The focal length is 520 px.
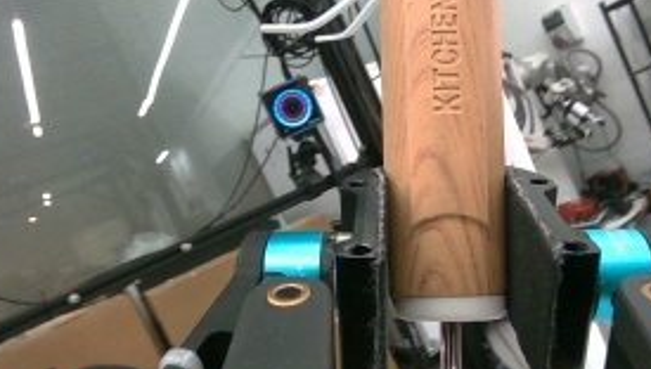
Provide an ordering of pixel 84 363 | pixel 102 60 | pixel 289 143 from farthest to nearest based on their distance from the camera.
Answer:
pixel 102 60 → pixel 84 363 → pixel 289 143

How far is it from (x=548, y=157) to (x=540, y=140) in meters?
0.188

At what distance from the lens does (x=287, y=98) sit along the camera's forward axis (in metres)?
1.302

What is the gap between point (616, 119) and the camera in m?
2.755

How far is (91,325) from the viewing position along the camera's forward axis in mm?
1774

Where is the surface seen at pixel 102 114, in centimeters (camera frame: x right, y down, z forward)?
(-106.0, -33.5, 263.6)

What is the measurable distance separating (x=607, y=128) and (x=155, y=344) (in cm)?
257.9

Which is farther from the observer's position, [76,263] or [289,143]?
[76,263]

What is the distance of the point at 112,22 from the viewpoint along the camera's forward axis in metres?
2.725

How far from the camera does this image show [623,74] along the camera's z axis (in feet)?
8.680

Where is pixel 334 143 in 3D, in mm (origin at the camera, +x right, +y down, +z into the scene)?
(31, -114, 1440)

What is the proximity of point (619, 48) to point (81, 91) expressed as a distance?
275.1cm

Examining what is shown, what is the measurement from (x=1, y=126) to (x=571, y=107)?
2.844m

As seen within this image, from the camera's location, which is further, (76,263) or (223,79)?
(223,79)

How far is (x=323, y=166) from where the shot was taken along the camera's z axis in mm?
1434

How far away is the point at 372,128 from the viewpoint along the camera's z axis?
142.3 cm

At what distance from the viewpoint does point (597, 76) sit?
9.101ft

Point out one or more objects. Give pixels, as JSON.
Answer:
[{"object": "wooden handle", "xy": [441, 98]}]
